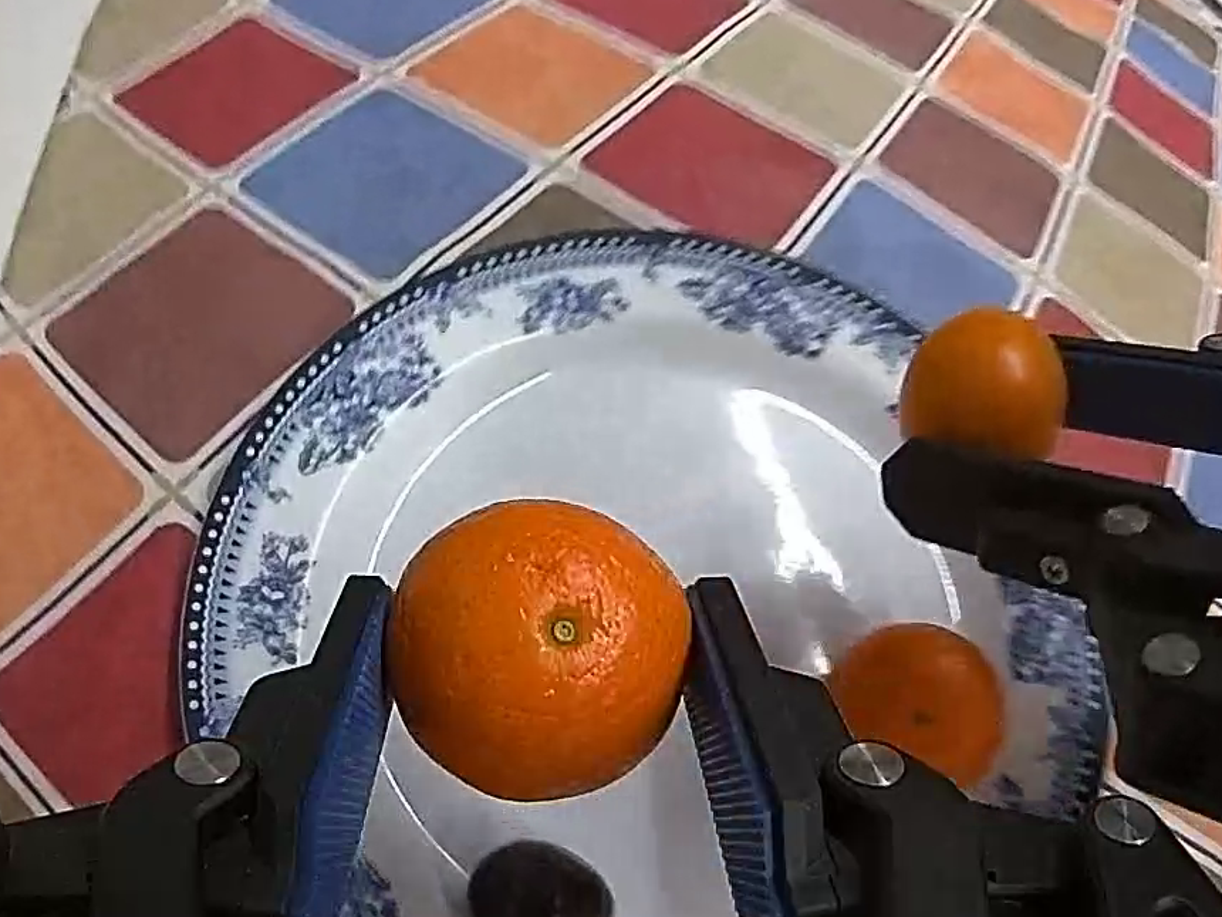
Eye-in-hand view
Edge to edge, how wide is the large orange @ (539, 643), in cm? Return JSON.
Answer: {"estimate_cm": 3.5}
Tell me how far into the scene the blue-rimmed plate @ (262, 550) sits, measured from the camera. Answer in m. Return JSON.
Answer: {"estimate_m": 0.181}
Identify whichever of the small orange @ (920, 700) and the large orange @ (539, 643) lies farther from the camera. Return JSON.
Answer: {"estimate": "small orange"}
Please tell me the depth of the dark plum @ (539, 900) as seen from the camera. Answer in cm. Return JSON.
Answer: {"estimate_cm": 13.5}
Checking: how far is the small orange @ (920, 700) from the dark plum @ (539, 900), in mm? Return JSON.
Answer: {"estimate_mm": 81}
